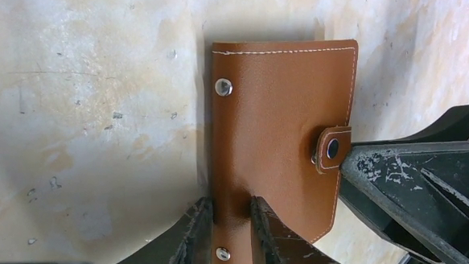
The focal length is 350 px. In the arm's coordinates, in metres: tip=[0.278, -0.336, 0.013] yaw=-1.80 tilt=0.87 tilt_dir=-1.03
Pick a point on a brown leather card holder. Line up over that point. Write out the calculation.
Brown leather card holder: at (285, 81)
Spot straight below the gripper: (227, 205)
Gap right in the picture ≈ 0.023 m
Gap up in the picture ≈ 0.051 m
Picture right, in the arm's axes = (cos(yaw), sin(yaw)) = (cos(-1.80), sin(-1.80)) = (-0.227, -0.974)
Picture up, in the arm's axes = (-sin(yaw), cos(yaw)) = (0.974, -0.227)
Move = gap right × picture right + gap up × picture up = 0.023 × (-0.227, -0.974) + 0.051 × (0.974, -0.227) = (0.044, -0.034) m
Target = tip + move = (0.278, -0.336) + (0.044, -0.034) = (0.322, -0.370) m
Distance to move = √(0.044² + (-0.034)²) = 0.056 m
Lined up already (within 0.02 m)? 0.056 ≥ 0.02, so no
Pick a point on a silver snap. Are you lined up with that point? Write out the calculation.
Silver snap: at (223, 84)
Spot straight below the gripper: (227, 205)
Gap right in the picture ≈ -0.003 m
Gap up in the picture ≈ 0.051 m
Picture right, in the arm's axes = (cos(yaw), sin(yaw)) = (cos(-1.80), sin(-1.80)) = (-0.227, -0.974)
Picture up, in the arm's axes = (-sin(yaw), cos(yaw)) = (0.974, -0.227)
Move = gap right × picture right + gap up × picture up = -0.003 × (-0.227, -0.974) + 0.051 × (0.974, -0.227) = (0.050, -0.009) m
Target = tip + move = (0.278, -0.336) + (0.050, -0.009) = (0.328, -0.345) m
Distance to move = √(0.050² + (-0.009)²) = 0.051 m
Lined up (within 0.02 m)? 0.051 ≥ 0.02, so no
